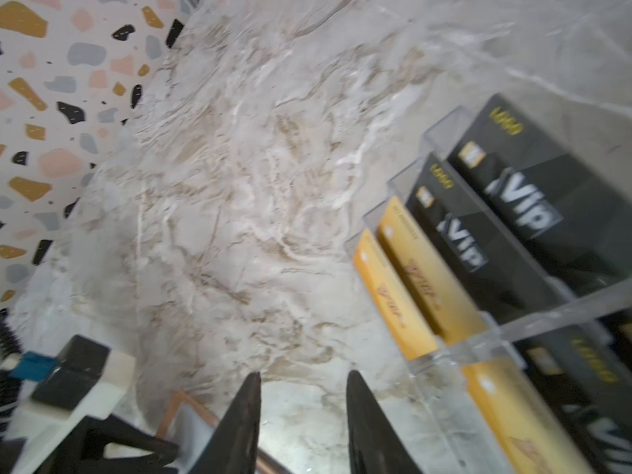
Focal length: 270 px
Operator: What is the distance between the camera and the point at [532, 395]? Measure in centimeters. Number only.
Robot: 12.3
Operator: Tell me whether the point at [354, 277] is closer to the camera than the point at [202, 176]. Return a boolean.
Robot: True
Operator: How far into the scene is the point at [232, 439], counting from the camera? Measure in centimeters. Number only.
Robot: 6.5
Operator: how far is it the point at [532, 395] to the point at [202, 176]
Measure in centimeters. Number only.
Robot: 37.2
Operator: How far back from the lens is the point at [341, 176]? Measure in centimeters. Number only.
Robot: 27.4
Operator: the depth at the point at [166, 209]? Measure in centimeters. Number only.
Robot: 36.6
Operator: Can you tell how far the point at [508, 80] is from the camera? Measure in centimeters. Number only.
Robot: 23.9
